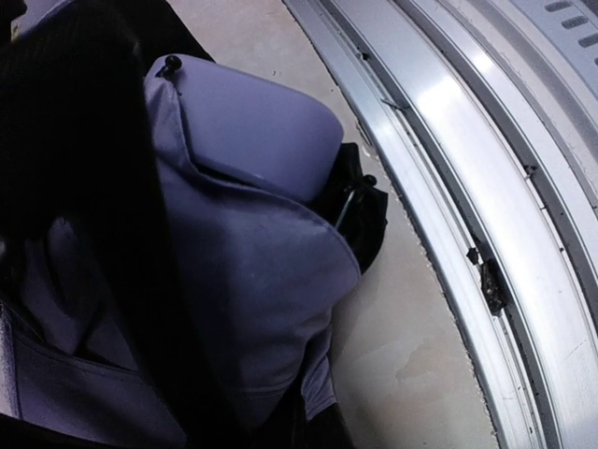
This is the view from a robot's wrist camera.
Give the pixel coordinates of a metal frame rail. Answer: (486,187)
